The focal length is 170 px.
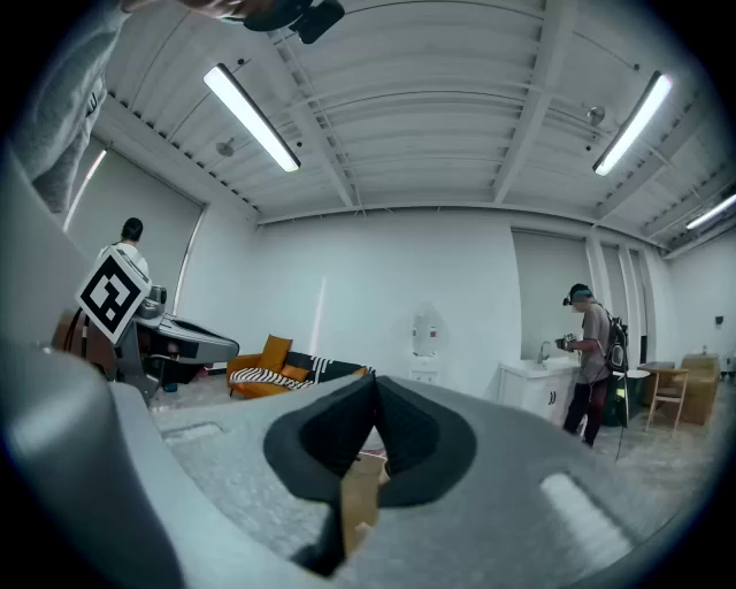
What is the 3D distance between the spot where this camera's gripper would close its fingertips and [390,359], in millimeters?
2017

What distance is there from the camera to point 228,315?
2461 mm

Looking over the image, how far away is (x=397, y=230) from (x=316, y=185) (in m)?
1.33

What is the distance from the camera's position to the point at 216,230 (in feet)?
7.17

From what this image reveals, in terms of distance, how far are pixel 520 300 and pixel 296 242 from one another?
10.919ft

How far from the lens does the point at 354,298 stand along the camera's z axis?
7.346ft

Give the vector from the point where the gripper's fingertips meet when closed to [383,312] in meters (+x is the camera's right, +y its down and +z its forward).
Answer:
(0.154, 0.207, 2.004)

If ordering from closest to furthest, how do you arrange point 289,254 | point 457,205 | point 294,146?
point 294,146
point 457,205
point 289,254

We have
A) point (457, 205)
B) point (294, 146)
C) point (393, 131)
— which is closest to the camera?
point (393, 131)

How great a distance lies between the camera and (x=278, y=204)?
8.766 feet

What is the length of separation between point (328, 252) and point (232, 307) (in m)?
1.94

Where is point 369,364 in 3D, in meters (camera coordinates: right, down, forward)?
(-0.021, 0.877, 2.008)

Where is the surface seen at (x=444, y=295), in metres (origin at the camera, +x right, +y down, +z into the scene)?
(0.862, 0.048, 1.980)

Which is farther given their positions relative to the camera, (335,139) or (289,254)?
(289,254)

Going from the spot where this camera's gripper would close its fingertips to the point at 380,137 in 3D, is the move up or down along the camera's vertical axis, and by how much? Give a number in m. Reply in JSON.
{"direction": "up", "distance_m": 1.650}

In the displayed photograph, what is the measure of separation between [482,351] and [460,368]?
31.7 cm

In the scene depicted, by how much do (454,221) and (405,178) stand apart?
86.5cm

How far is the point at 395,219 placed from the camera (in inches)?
93.30

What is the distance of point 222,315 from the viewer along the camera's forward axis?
2365mm

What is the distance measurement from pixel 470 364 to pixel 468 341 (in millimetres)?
263

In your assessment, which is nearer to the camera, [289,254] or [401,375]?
[401,375]

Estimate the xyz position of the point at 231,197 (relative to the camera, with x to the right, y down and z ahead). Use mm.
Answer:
(-2352, -1578, 2280)

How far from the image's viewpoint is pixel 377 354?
2012mm

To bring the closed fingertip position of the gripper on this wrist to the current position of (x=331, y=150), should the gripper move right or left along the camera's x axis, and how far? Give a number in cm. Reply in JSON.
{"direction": "left", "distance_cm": 43.3}

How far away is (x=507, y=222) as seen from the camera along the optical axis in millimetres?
1969

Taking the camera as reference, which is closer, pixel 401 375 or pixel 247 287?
pixel 401 375

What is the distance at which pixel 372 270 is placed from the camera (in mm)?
2271
